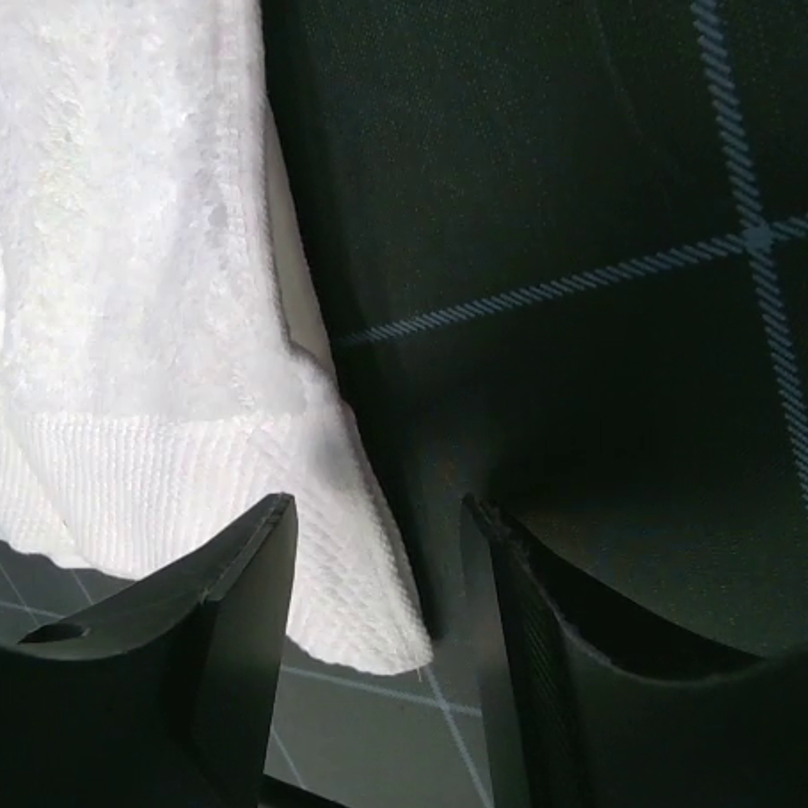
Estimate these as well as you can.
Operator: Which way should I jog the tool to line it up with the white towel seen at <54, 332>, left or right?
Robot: left
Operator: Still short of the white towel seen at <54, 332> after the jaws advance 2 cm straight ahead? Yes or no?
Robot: yes
